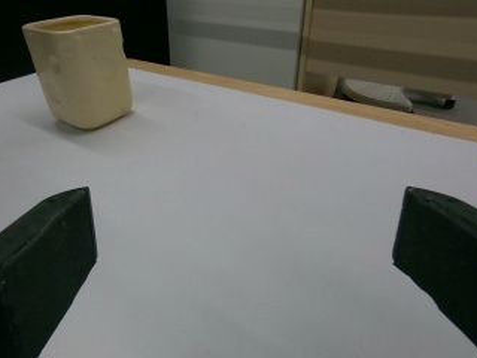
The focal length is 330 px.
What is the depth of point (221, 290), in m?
0.194
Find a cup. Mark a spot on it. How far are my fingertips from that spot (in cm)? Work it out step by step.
Where the fingertips would meet: pixel (241, 197), depth ≈ 11.2 cm
Cup: pixel (75, 42), depth ≈ 31.8 cm
Forward = object depth − fingertip depth = 31.8 − 11.2 = 20.6 cm
Right of the fingertips ≈ -14.7 cm
Down from the fingertips ≈ -14.1 cm
Total distance = √(forward² + right² + down²) = √(20.6² + (-14.7)² + (-14.1)²) = 29.0 cm
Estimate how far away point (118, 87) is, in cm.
37.7
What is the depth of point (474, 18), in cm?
105.1
